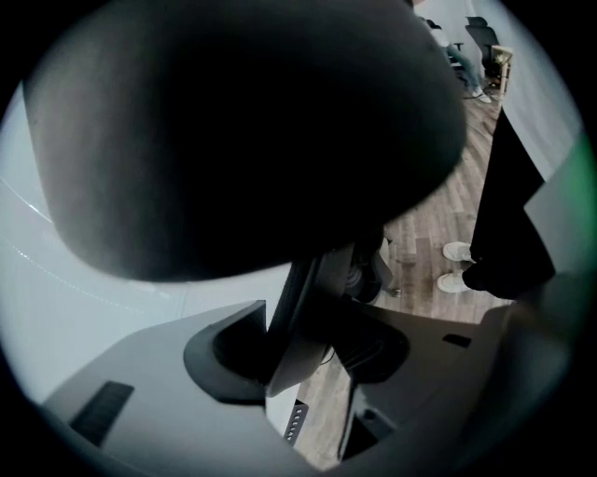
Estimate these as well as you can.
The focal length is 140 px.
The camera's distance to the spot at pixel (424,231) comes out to 31.6 inches.
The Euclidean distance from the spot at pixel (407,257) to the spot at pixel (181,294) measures 52.2 inches.
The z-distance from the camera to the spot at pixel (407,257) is 32.6 inches.
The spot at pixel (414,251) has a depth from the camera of 31.9 inches.
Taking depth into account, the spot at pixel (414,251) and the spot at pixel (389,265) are 8.0 inches apart.
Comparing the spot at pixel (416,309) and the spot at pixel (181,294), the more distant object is the spot at pixel (416,309).
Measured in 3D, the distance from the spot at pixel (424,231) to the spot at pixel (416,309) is 21.2 inches.
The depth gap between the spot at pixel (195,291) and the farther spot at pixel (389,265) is 13.8 inches.
